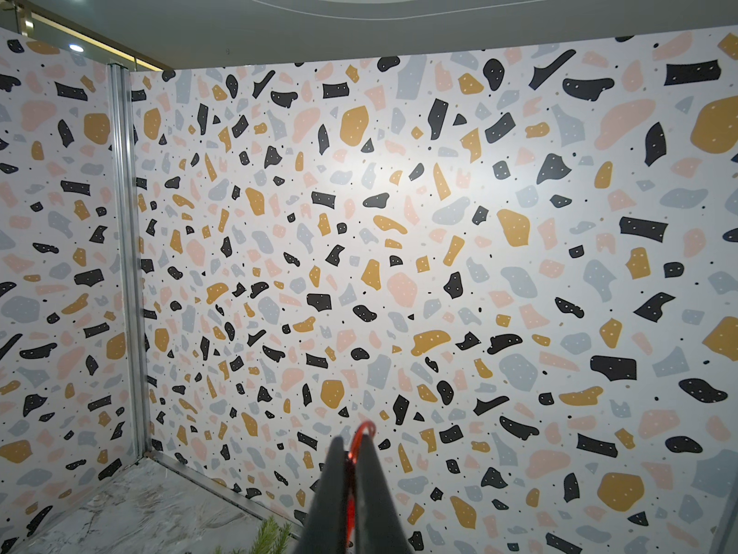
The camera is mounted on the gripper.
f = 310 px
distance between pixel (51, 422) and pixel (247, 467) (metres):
0.455
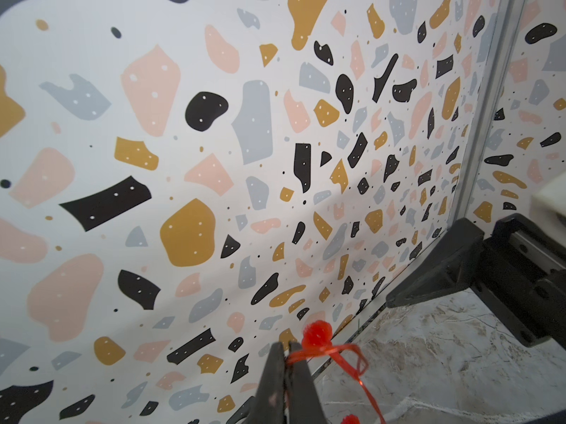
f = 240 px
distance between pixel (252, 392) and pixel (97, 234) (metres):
0.329
